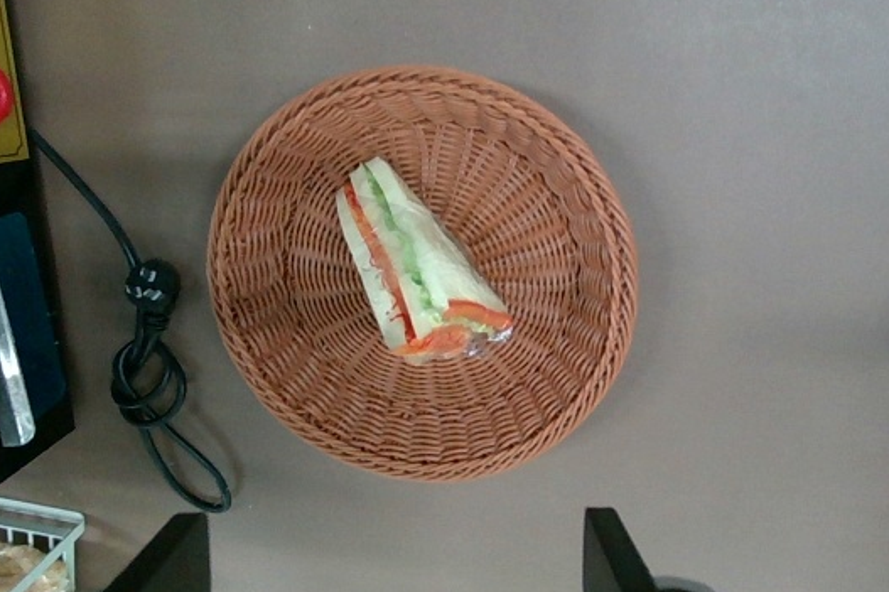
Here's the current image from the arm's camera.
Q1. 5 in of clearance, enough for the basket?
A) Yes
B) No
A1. B)

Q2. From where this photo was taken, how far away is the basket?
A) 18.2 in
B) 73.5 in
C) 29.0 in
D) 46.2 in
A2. A)

